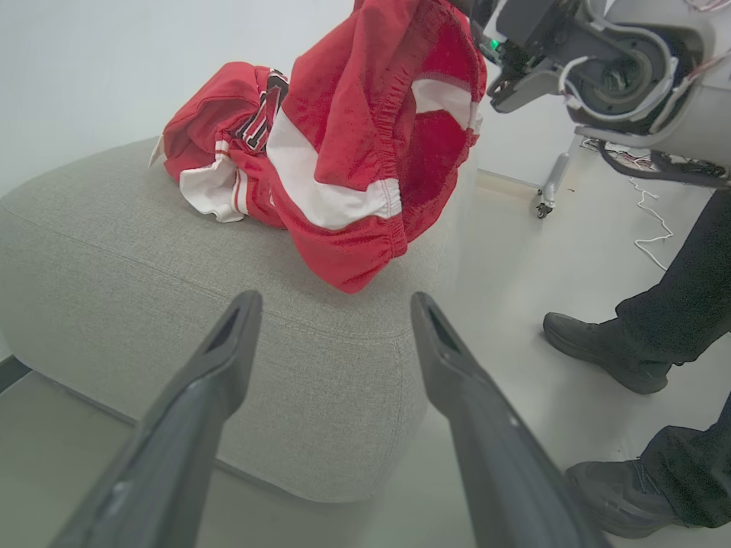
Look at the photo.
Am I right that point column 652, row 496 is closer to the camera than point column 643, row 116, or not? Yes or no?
no
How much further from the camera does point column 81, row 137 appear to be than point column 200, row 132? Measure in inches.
about 5.6 in
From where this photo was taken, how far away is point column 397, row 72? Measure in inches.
about 9.3 in
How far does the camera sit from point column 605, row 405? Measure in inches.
about 31.4 in
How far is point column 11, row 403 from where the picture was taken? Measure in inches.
about 19.2 in
